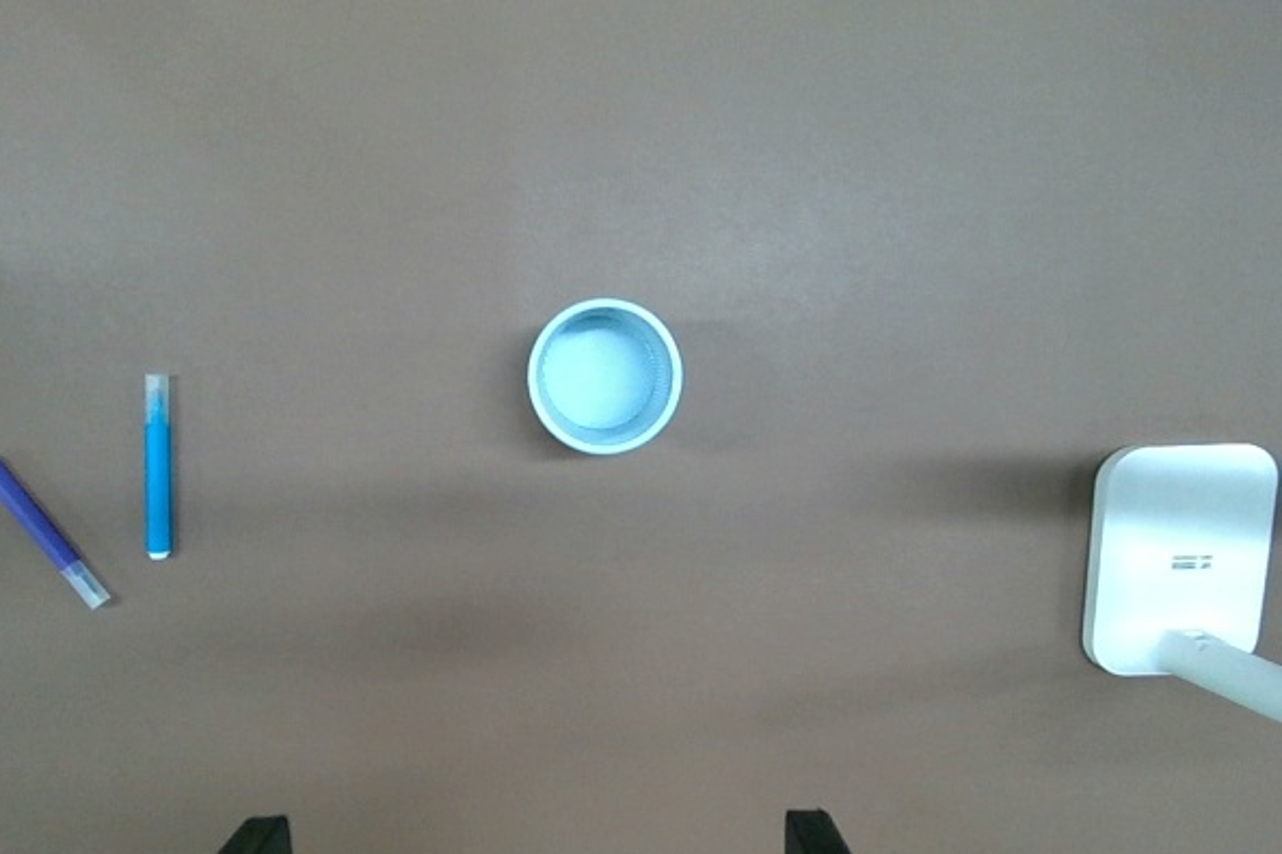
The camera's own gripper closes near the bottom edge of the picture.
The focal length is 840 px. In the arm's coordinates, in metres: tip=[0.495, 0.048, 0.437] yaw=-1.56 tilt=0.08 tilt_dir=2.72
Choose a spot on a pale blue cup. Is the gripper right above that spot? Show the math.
Pale blue cup: pixel (606, 379)
Where the gripper would land: (593, 491)
Error right in the picture ≈ 0.010 m
Error up in the picture ≈ 0.079 m
Picture right, in the arm's axes = (cos(yaw), sin(yaw)) = (cos(-1.56), sin(-1.56)) = (0.011, -1.000)
Picture up, in the arm's axes = (-sin(yaw), cos(yaw)) = (1.000, 0.011)
Move = error right × picture right + error up × picture up = 0.010 × (0.011, -1.000) + 0.079 × (1.000, 0.011) = (0.079, -0.009) m
New position = tip + move = (0.495, 0.048) + (0.079, -0.009) = (0.574, 0.039) m
Distance to move = √(0.079² + (-0.009)²) = 0.080 m
Lined up (within 0.02 m)? 0.080 ≥ 0.02, so no
